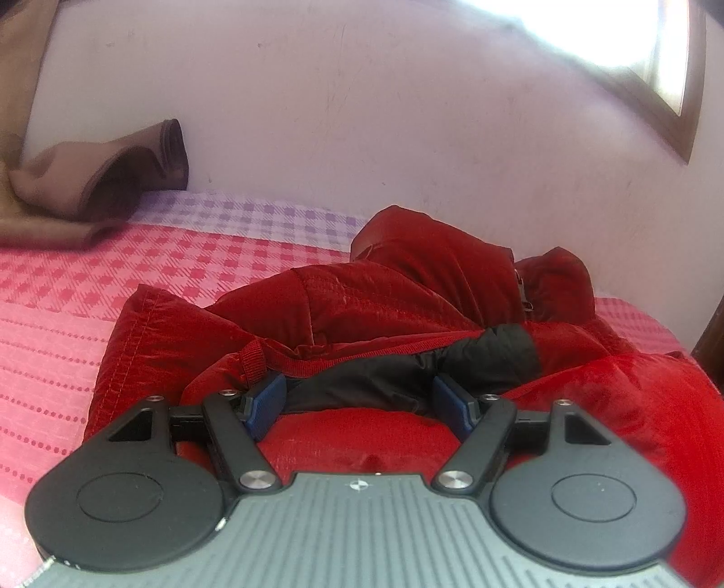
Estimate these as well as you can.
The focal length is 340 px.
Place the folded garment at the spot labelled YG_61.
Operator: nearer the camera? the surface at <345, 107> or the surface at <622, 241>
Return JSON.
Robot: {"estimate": "surface at <345, 107>"}
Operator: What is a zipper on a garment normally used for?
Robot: A zipper is normally used for fastening and opening the garment.
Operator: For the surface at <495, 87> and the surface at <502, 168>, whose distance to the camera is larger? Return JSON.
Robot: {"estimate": "surface at <502, 168>"}
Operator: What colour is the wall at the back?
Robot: The wall is a pale, whitish colour.
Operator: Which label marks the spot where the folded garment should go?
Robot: YG_61
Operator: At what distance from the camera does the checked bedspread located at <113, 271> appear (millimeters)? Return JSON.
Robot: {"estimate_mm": 208}
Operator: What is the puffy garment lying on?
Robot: It is lying on a checked bedspread.
